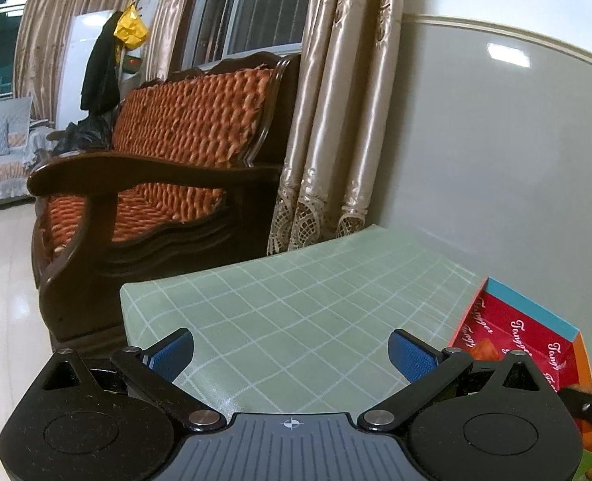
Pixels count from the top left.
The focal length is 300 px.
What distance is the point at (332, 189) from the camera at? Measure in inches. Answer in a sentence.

Relative to the camera, the point at (332, 189) sits at a depth of 25.7 in.

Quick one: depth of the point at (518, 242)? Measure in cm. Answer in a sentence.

The camera sees the point at (518, 242) at a depth of 47.4 cm.

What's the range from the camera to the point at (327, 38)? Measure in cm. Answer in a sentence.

The point at (327, 38) has a depth from the camera of 54.1 cm.

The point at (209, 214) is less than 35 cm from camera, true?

No.

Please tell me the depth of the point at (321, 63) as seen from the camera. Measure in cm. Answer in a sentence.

The point at (321, 63) appears at a camera distance of 56.0 cm.

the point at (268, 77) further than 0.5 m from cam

Yes.

